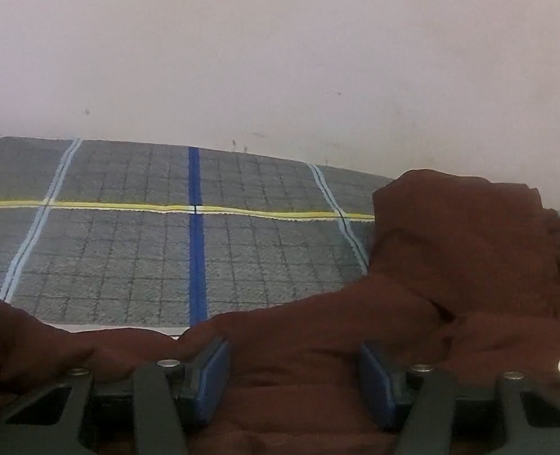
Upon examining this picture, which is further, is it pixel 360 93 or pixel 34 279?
pixel 360 93

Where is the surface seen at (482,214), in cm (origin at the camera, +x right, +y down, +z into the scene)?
(11.2, -0.8, 21.6)

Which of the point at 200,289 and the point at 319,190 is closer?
the point at 200,289

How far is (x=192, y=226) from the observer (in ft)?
0.861

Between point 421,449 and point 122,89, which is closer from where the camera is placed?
point 421,449

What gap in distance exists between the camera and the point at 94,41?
1.022ft

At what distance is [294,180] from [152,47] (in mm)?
166

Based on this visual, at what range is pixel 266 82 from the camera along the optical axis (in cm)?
35.0

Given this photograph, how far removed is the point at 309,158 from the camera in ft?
1.287

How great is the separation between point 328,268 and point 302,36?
0.667 feet

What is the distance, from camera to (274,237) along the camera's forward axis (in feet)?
0.881

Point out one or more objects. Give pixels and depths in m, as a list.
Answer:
- maroon garment (493, 264): 0.195 m
- plaid bedspread (118, 236): 0.241 m

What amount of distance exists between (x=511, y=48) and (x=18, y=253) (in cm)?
44.2

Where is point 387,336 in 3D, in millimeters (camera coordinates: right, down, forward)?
(43, 43, 161)

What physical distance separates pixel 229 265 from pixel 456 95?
0.280m

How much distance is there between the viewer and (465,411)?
0.083 meters

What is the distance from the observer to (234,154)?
36.7cm

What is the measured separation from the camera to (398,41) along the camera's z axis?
339mm
